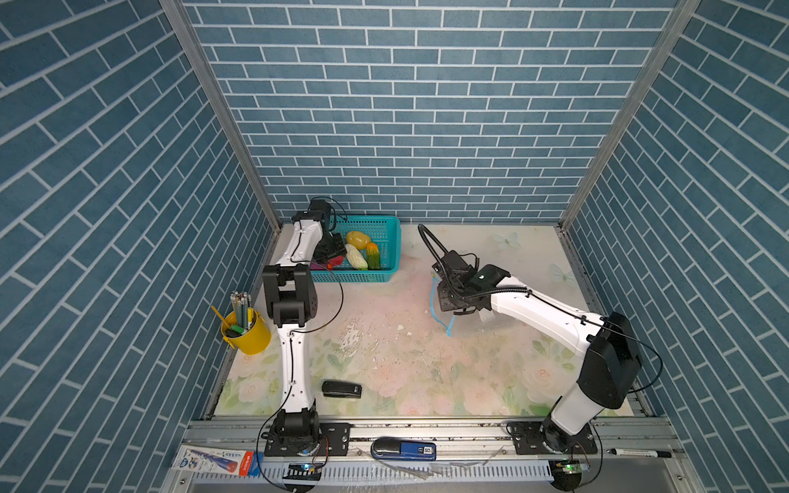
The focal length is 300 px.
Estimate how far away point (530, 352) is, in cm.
90.5
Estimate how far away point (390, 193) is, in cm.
115.2
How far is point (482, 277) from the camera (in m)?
0.601
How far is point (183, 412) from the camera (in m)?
0.753
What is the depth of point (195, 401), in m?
0.803
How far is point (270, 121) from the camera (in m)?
0.931
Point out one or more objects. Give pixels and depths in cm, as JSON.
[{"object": "clear zip top bag", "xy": [455, 323], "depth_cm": 81.1}, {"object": "orange green toy corn", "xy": [372, 253], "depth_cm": 108.0}, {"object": "yellow pen cup", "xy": [257, 340], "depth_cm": 82.3}, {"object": "teal plastic basket", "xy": [385, 231], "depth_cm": 114.4}, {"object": "black stapler", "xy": [331, 388], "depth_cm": 79.9}]
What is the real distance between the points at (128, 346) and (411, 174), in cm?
88.2
